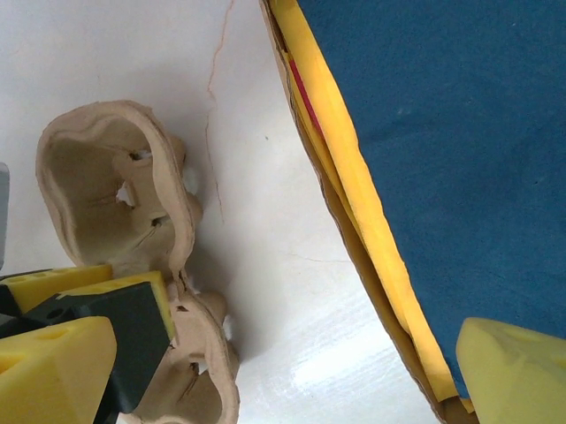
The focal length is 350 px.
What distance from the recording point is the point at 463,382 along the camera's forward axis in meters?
0.14

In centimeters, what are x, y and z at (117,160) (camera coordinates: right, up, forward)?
(-10.3, 3.3, 21.8)

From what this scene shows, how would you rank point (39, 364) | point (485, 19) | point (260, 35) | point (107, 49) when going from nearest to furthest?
1. point (39, 364)
2. point (485, 19)
3. point (260, 35)
4. point (107, 49)

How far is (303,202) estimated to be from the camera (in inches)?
8.23

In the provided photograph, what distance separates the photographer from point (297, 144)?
0.666ft

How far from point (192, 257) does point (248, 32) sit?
15.2 centimetres

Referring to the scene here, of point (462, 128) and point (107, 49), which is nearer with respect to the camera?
point (462, 128)

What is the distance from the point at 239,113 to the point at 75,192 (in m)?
0.11

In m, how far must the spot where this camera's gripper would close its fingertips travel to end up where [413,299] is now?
0.08

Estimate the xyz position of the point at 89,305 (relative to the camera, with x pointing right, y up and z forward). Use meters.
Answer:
(-0.076, -0.037, 0.138)

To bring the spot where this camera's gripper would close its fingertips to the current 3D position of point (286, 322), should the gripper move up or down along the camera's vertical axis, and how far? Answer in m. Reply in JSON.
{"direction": "down", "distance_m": 0.040}

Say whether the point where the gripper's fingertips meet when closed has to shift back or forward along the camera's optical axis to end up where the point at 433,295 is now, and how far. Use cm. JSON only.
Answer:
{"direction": "forward", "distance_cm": 4.8}

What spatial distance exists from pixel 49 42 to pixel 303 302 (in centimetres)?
26.4

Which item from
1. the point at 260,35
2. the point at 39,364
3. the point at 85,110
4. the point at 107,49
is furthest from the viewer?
the point at 107,49

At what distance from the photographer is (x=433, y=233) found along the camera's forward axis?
0.14m

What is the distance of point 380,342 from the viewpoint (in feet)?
0.69

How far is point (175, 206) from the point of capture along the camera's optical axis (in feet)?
0.59

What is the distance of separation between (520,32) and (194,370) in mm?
249

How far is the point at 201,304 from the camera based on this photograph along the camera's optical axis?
0.20 m

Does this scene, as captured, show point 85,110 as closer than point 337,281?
Yes

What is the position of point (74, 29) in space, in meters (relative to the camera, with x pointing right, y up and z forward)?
(-0.147, 0.130, 0.244)

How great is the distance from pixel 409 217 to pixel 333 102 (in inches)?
2.22

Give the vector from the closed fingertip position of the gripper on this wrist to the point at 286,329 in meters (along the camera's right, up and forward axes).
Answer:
(0.002, -0.045, 0.138)

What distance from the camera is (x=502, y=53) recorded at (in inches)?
4.99

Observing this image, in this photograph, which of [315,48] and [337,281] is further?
[337,281]

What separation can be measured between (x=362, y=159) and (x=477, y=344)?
81mm

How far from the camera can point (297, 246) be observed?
21.6 centimetres
